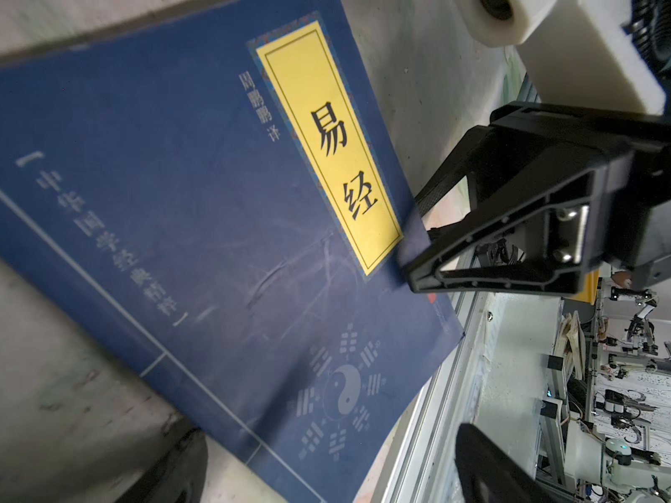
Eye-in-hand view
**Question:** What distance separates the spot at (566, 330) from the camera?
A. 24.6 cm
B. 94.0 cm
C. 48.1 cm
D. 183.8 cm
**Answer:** B

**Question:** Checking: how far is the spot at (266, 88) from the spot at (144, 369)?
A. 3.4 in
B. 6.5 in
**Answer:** A

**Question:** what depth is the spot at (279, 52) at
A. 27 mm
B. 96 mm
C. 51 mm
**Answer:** B

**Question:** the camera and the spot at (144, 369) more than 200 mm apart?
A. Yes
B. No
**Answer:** B

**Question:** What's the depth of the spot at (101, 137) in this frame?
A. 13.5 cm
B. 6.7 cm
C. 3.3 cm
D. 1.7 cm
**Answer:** B

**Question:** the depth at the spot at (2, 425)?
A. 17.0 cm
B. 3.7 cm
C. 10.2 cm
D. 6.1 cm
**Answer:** D

